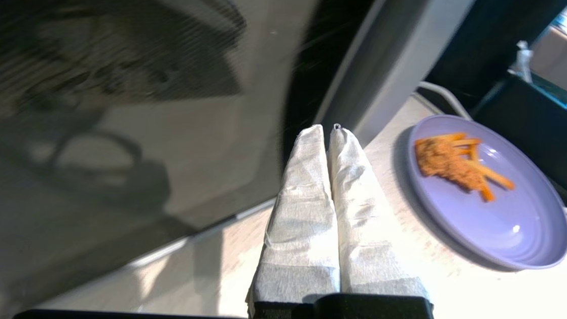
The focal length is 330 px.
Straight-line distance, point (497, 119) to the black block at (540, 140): 55 millimetres.
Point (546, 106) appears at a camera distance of 386 millimetres.
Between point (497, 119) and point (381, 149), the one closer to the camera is point (381, 149).
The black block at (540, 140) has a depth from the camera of 405 millimetres.
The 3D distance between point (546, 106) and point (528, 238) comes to 164 millimetres.
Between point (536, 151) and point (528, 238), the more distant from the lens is point (536, 151).
